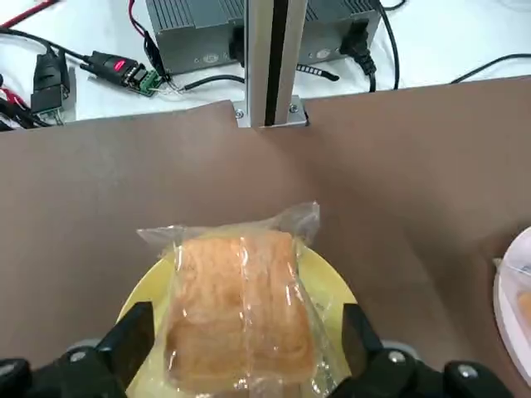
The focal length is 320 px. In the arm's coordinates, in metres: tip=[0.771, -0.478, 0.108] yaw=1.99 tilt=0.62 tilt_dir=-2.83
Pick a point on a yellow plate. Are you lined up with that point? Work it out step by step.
Yellow plate: at (328, 292)
Spot straight below the gripper: (249, 313)
Gap right in the picture ≈ 0.063 m
Gap up in the picture ≈ 0.030 m
Picture right, in the arm's axes = (cos(yaw), sin(yaw)) = (cos(1.99), sin(1.99)) = (-0.407, 0.913)
Picture up, in the arm's axes = (-sin(yaw), cos(yaw)) = (-0.913, -0.407)
Move = gap right × picture right + gap up × picture up = 0.063 × (-0.407, 0.913) + 0.030 × (-0.913, -0.407) = (-0.053, 0.045) m
Goal = tip + move = (0.771, -0.478) + (-0.053, 0.045) = (0.718, -0.433) m
Length of the move = √((-0.053)² + 0.045²) = 0.070 m
Lined up (within 0.02 m)? 0.070 ≥ 0.02, so no
